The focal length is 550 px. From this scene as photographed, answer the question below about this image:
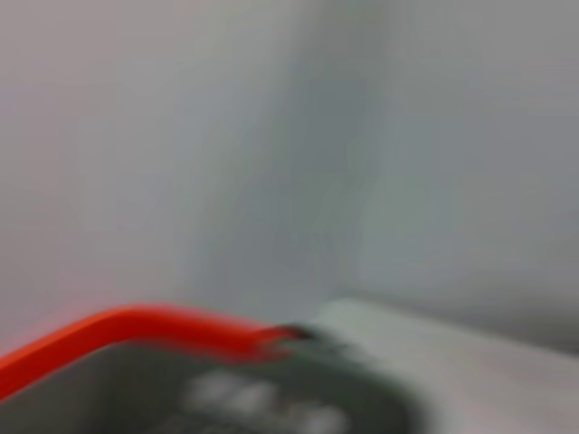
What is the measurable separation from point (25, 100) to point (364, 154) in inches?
23.09

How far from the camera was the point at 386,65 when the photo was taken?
806mm

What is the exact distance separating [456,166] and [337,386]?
20.76 inches

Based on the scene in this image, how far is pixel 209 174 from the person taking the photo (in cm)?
48.5

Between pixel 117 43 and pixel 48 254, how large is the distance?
0.461ft

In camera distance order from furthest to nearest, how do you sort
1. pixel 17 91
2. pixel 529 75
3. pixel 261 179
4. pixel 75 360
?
1. pixel 529 75
2. pixel 261 179
3. pixel 75 360
4. pixel 17 91

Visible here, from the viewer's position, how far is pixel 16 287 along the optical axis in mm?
337

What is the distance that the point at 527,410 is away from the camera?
629 millimetres

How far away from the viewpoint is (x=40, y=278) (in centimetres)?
35.0

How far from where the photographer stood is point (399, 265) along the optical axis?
86.6cm

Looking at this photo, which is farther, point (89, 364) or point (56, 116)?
point (89, 364)

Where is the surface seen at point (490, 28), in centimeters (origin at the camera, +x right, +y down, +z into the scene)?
(27.7, -25.7, 74.4)

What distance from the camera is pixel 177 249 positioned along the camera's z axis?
473 mm

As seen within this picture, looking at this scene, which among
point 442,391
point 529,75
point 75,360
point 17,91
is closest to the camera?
point 17,91

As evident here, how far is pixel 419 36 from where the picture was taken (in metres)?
0.781

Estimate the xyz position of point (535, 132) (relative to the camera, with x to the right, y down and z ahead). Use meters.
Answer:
(0.341, -0.120, 0.755)

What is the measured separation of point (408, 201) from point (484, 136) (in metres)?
0.141

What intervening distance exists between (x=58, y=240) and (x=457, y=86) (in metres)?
0.607

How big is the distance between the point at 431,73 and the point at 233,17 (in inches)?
16.52

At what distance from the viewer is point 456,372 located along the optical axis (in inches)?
27.23

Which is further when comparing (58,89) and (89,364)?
(89,364)

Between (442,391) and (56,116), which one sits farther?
(442,391)

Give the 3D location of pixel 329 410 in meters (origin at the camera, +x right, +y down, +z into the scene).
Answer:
(0.030, 0.126, 0.365)
